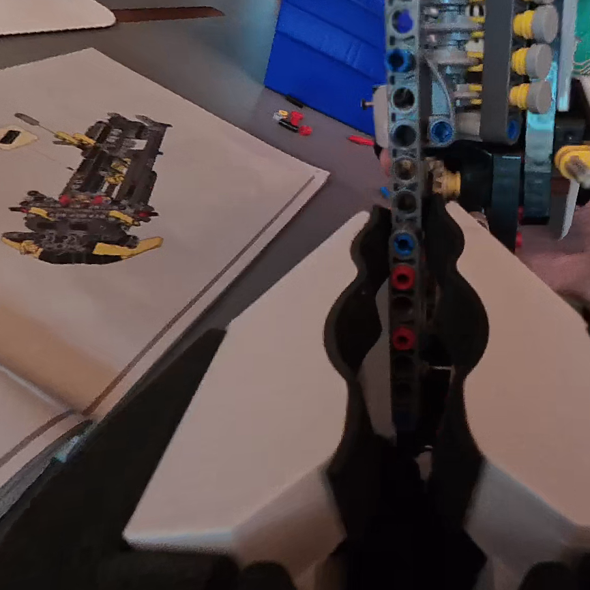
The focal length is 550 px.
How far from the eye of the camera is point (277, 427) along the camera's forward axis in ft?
0.264

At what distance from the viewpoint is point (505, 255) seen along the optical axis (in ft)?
0.353

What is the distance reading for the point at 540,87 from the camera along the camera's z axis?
0.122 m

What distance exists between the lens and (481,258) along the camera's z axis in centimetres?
10.8

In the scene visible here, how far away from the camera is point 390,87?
123 millimetres

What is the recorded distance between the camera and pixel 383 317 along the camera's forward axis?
267mm

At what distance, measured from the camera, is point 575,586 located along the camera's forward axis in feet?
0.179

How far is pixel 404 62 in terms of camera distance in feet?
0.388

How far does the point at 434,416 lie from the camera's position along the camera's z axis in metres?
0.143
